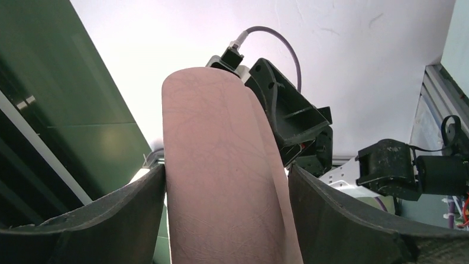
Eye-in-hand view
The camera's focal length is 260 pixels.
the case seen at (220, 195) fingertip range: 2.3 cm
